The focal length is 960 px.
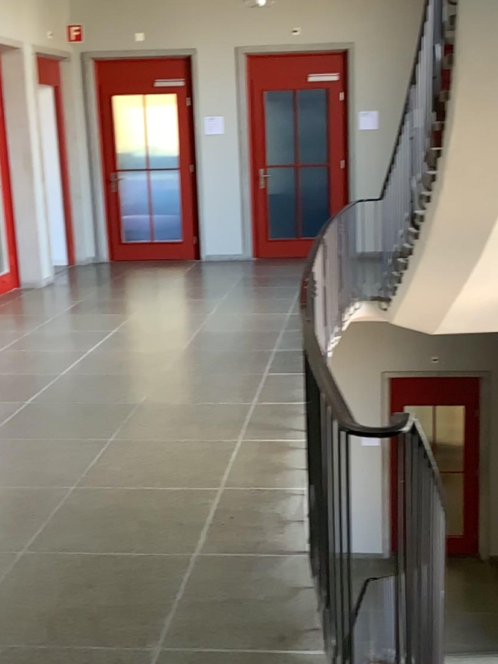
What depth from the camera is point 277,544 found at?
377 cm

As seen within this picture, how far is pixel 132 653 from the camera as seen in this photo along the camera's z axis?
3027mm

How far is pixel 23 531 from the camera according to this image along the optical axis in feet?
13.0

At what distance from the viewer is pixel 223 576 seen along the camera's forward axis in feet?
11.5

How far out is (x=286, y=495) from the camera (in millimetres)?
4257
